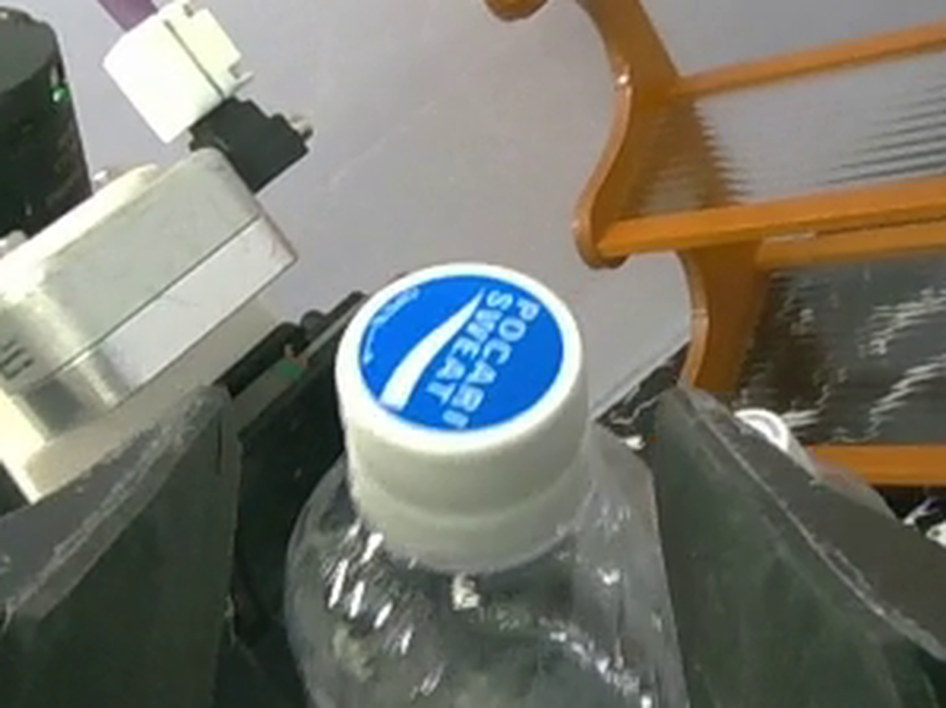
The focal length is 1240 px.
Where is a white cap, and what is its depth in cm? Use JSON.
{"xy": [460, 358], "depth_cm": 14.2}
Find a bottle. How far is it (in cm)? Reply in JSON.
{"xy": [482, 633], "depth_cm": 16.4}
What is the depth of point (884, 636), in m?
0.075
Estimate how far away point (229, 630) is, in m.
0.224
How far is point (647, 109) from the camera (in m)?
0.692
